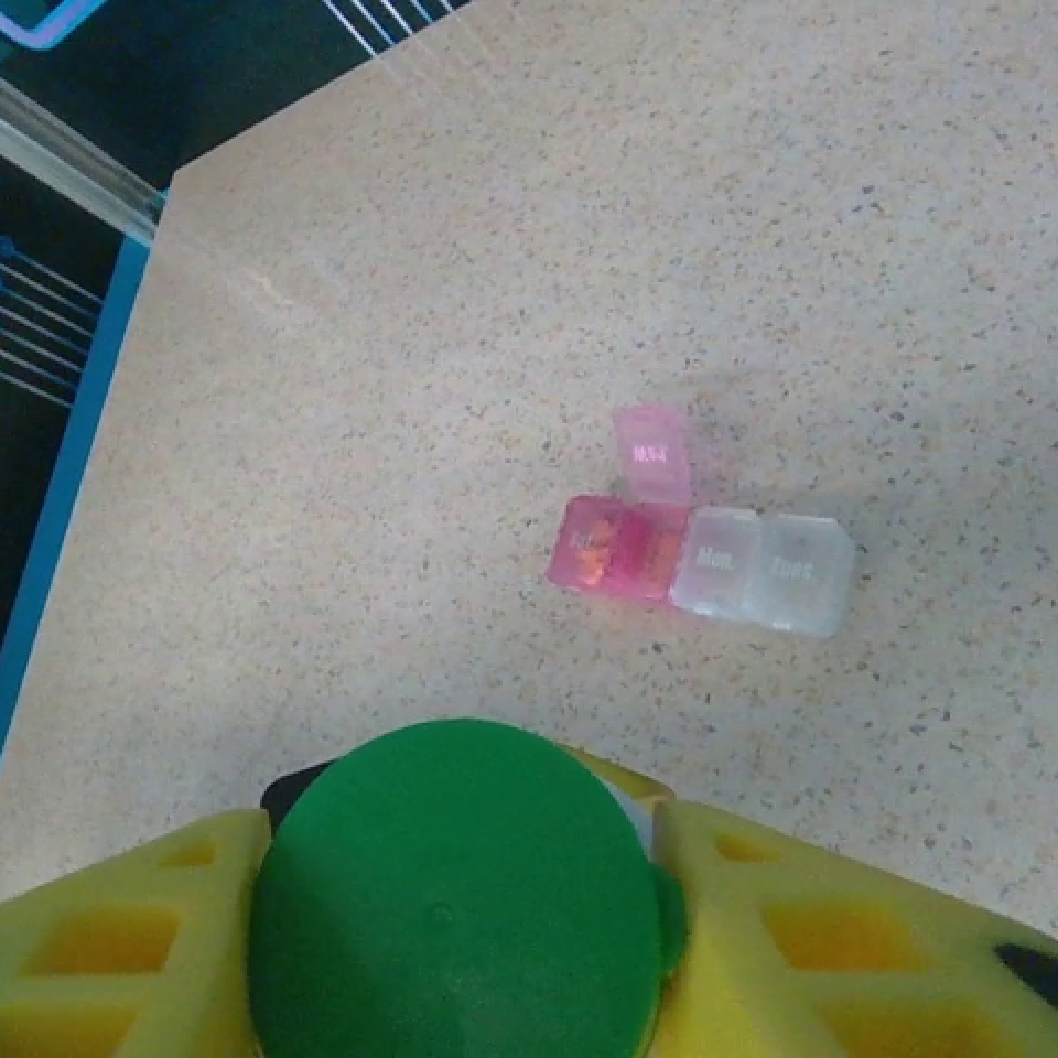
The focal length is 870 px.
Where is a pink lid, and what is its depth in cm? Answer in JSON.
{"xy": [651, 430], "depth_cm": 32.8}
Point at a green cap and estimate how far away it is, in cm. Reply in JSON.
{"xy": [463, 902], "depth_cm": 7.7}
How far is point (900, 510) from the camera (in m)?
0.303
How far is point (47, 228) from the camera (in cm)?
78.5
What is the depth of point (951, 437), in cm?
30.1
